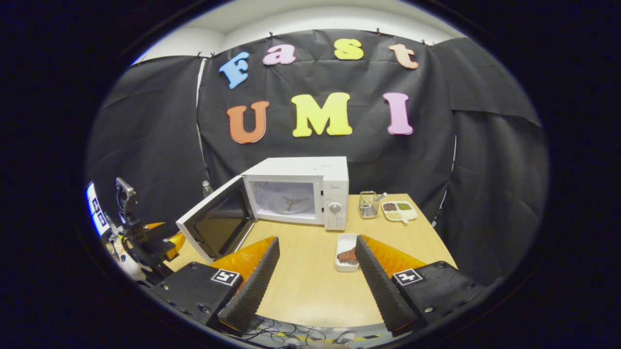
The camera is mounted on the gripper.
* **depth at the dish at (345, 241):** 0.496m
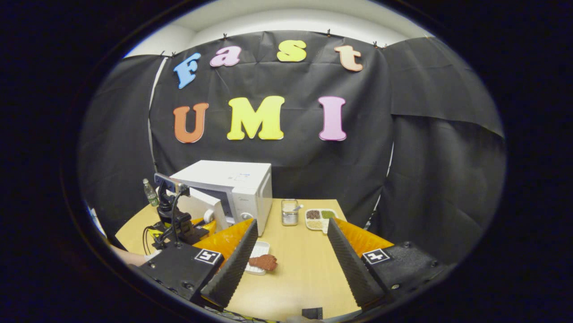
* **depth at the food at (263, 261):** 0.326m
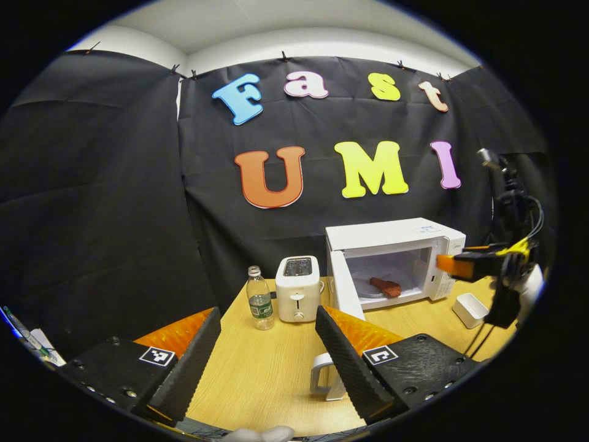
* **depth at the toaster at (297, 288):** 0.447m
